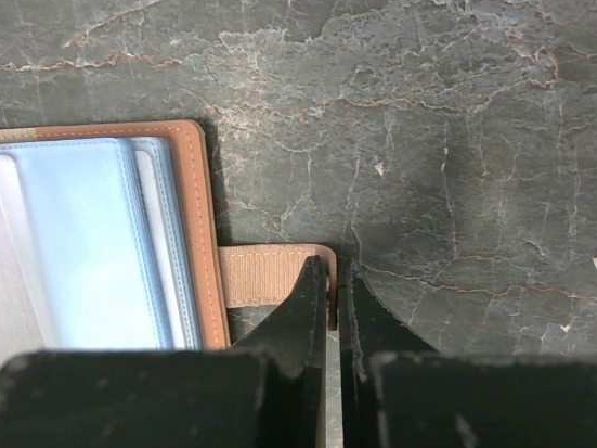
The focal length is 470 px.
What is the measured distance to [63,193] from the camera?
0.152 m

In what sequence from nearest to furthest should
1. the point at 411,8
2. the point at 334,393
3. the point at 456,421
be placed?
the point at 456,421 → the point at 334,393 → the point at 411,8

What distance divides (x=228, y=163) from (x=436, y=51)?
2.81 inches

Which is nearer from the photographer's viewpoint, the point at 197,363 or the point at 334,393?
the point at 197,363

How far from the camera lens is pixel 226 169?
0.152m

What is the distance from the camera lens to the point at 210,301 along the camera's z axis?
0.160 meters

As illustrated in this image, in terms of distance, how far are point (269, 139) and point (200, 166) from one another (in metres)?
0.023

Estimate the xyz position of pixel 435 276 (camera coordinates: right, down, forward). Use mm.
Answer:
(44, 17, 147)

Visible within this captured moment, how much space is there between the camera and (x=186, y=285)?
6.18 inches

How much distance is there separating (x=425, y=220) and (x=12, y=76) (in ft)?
0.461

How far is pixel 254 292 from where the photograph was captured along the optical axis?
16.0cm

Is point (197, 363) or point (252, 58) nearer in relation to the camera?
point (197, 363)

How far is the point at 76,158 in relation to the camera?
147 mm

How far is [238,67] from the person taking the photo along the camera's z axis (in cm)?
14.1

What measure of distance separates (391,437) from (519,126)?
0.121 metres

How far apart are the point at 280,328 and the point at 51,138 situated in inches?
4.53

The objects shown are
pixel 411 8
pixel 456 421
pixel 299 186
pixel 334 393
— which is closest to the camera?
pixel 456 421

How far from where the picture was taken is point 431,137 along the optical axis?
0.135 metres

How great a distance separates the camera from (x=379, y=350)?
0.078m

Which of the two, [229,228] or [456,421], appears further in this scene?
[229,228]

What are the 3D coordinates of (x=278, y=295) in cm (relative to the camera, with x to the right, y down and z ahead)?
(-0.6, 2.4, 15.9)

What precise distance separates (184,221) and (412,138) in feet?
0.249

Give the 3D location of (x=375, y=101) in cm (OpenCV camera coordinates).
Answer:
(2.3, -3.6, 13.6)
